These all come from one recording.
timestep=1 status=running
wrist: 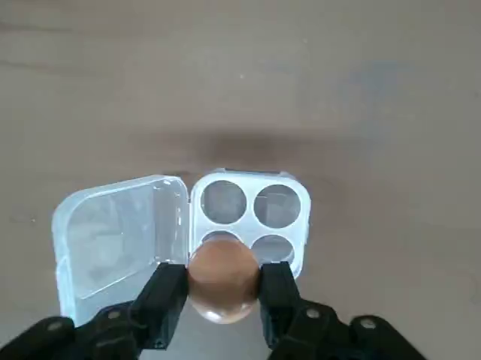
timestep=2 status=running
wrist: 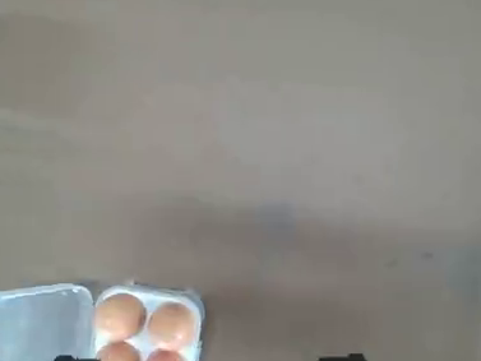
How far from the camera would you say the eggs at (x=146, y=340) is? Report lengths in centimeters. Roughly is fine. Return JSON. {"result_cm": 46}
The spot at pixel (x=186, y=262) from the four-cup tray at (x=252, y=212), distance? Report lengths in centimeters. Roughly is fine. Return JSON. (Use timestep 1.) {"result_cm": 7}
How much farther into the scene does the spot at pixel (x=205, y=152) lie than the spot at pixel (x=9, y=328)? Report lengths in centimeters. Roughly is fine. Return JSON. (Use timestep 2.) {"result_cm": 7}
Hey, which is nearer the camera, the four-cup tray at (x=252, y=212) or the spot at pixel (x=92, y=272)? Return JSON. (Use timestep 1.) {"result": "spot at pixel (x=92, y=272)"}
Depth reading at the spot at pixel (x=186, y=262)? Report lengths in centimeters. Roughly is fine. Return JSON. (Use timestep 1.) {"result_cm": 26}
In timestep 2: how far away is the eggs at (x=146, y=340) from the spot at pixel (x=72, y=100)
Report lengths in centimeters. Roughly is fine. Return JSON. {"result_cm": 25}
